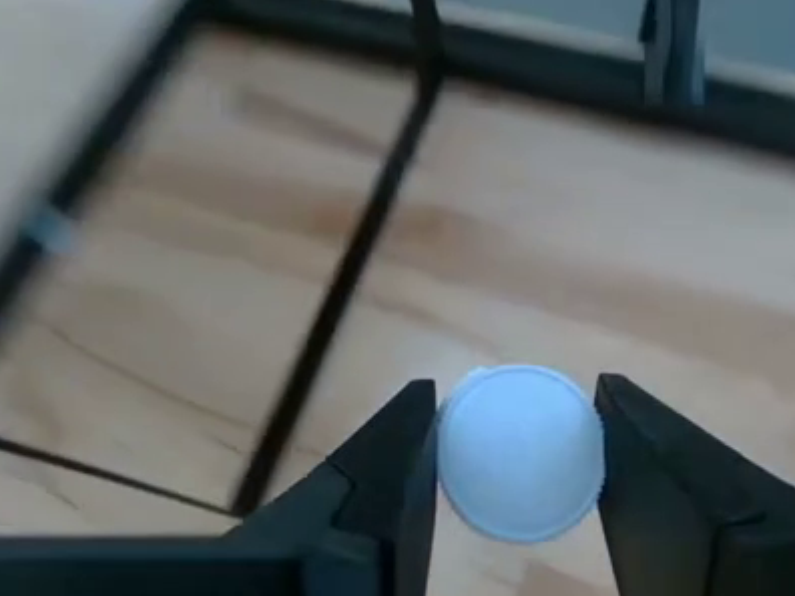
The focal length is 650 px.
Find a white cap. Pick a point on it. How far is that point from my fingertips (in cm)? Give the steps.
Where the fingertips would meet: pixel (508, 407), depth ≈ 10.9 cm
White cap: pixel (522, 442), depth ≈ 9.7 cm
Ahead = object depth − fingertip depth = 9.7 − 10.9 = -1.2 cm
Right of the fingertips ≈ 0.1 cm
Down from the fingertips ≈ 0.3 cm
Distance = √(ahead² + right² + down²) = √((-1.2)² + 0.1² + 0.3²) = 1.2 cm
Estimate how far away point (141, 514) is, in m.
0.234
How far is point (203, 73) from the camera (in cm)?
31.9
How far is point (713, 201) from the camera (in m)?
0.265
